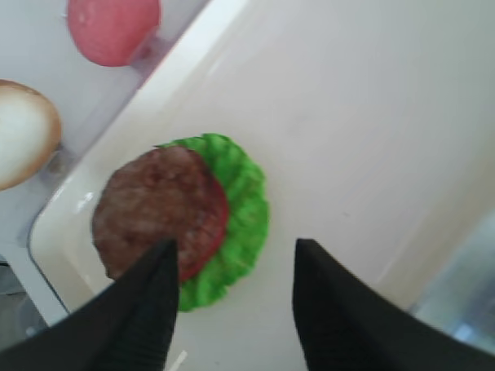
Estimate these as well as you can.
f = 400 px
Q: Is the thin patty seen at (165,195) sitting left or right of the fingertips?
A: left
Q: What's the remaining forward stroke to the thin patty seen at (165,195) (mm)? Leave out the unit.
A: 122
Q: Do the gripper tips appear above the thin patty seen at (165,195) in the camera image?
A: no
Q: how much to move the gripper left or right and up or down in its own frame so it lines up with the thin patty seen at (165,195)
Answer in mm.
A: left: 42 and down: 29
